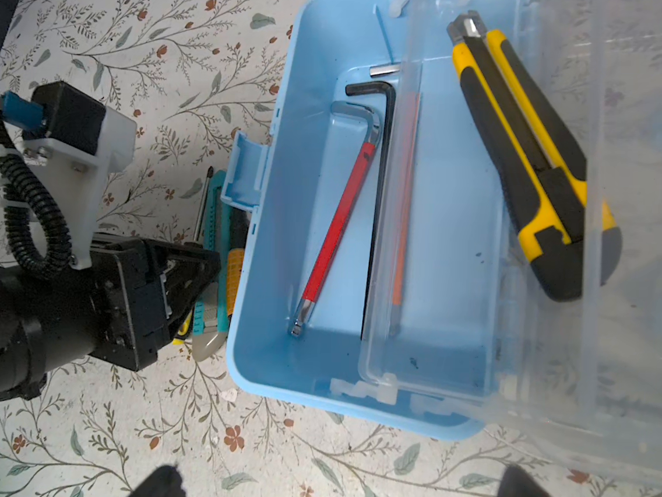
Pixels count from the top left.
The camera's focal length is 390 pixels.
If the red hex key at (340, 227) were moved halfway toward the yellow-and-black knife at (526, 154), would it then be right of the yellow-and-black knife at (526, 154) in the camera's view?
No.
Suppose a hand presses on the camera-view left side of the yellow-and-black knife at (526, 154) and shoves it sideways; will the yellow-and-black knife at (526, 154) go toward the gripper or away from the gripper?
Away from the gripper.
